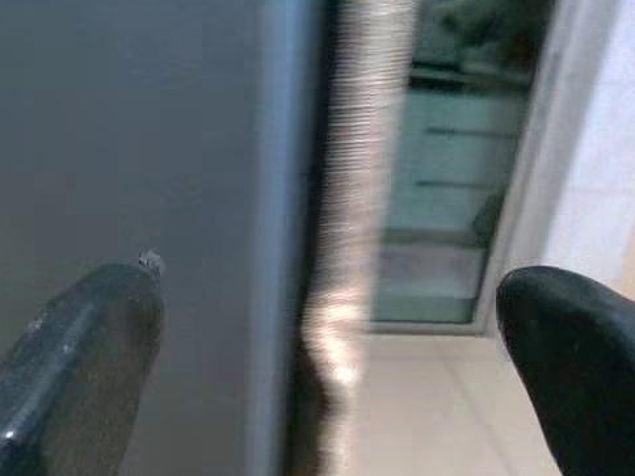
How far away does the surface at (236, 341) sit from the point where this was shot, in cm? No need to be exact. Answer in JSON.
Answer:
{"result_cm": 16}
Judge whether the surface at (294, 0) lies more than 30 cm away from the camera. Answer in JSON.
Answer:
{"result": false}
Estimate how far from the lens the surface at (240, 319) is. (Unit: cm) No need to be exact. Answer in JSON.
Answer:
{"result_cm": 16}
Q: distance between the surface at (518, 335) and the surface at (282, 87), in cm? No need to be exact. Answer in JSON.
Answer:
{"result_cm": 8}
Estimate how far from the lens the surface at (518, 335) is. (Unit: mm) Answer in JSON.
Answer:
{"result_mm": 94}
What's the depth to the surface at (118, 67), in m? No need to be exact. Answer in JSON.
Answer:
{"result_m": 0.13}
